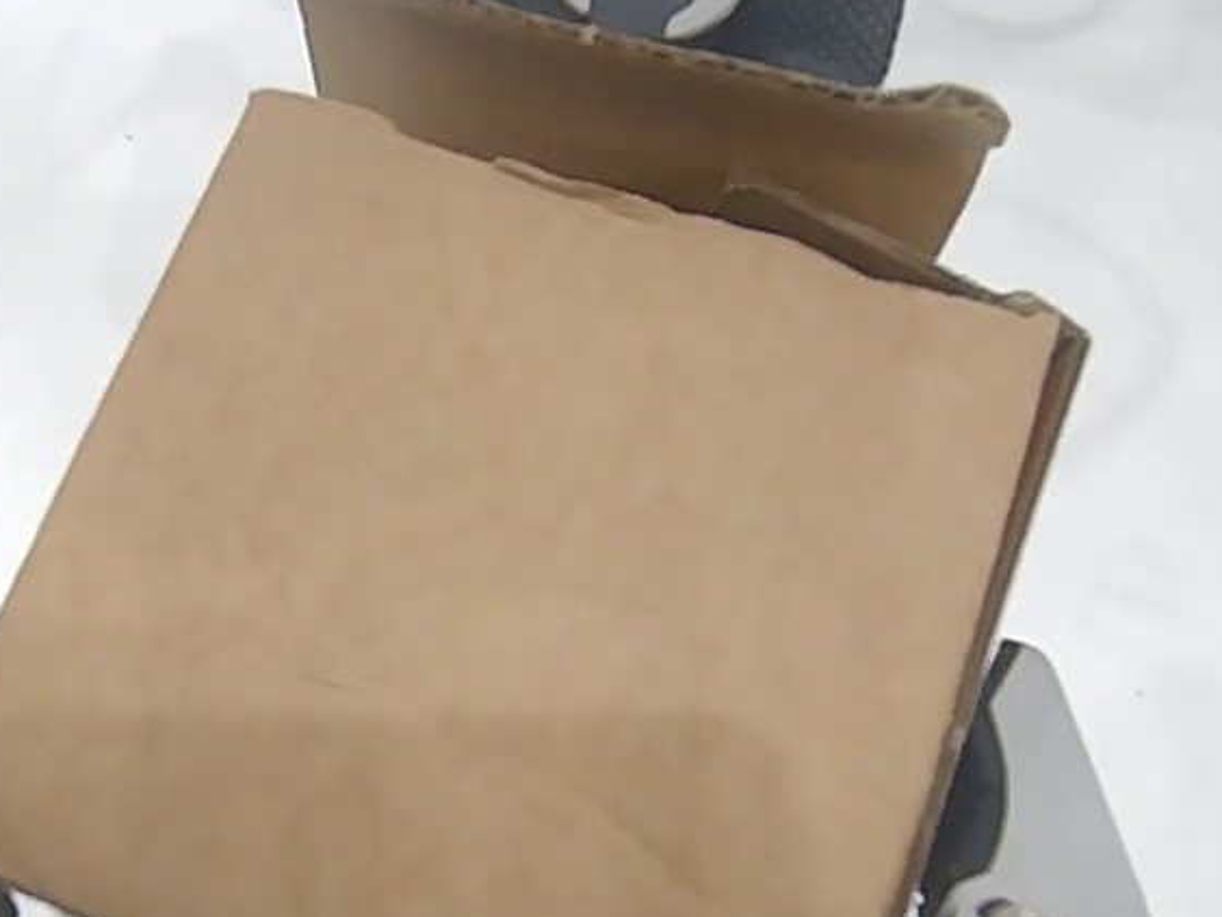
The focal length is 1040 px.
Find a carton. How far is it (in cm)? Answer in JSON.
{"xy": [523, 605], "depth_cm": 9.5}
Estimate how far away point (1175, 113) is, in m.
0.226
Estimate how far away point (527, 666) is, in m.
0.093
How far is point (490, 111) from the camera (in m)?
0.111
